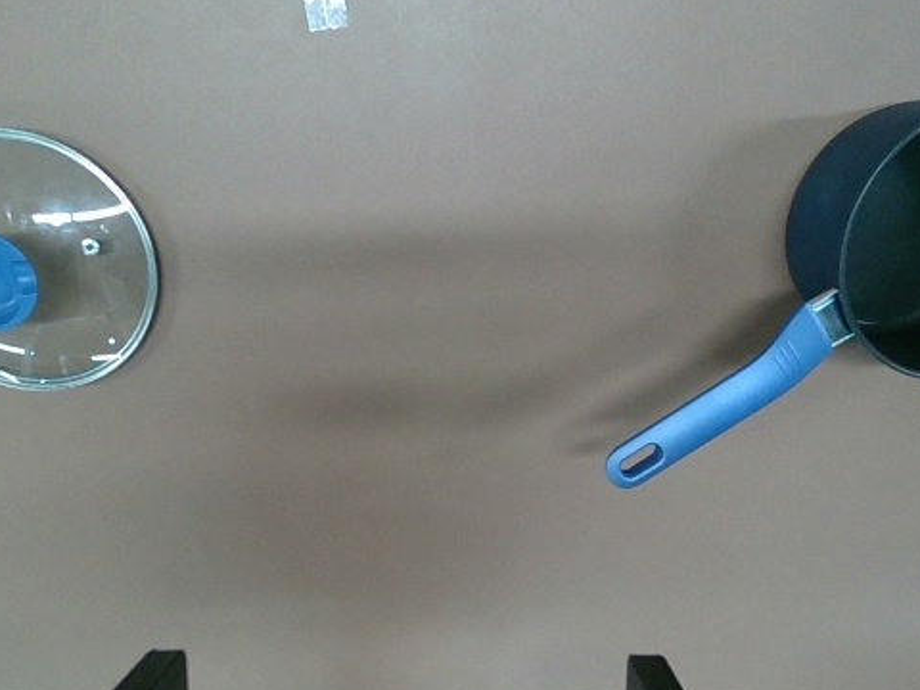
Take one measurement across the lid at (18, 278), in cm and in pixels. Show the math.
Physical size: about 16.8 cm
Endpoints: (18, 131), (18, 386)
Size in the image = 386 - 131 = 255 px
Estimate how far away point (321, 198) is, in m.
0.48
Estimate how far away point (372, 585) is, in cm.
59.1
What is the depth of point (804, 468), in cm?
57.7
